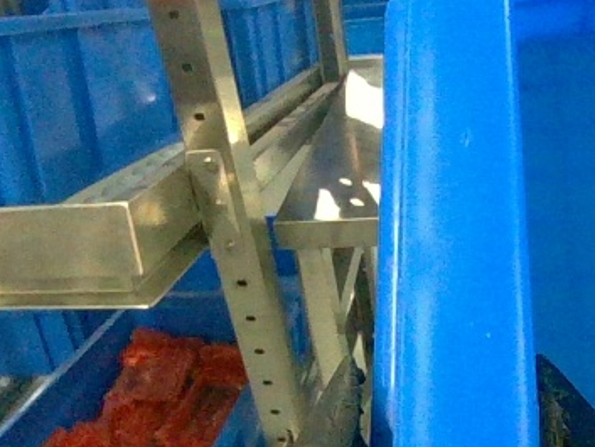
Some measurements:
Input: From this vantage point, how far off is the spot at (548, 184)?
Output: It's roughly 9.8 inches from the lens.
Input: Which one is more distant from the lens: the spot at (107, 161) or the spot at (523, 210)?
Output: The farther one is the spot at (107, 161).
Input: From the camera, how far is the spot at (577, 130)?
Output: That's 10.0 inches.
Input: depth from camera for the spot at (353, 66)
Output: Somewhere near 52.7 inches.
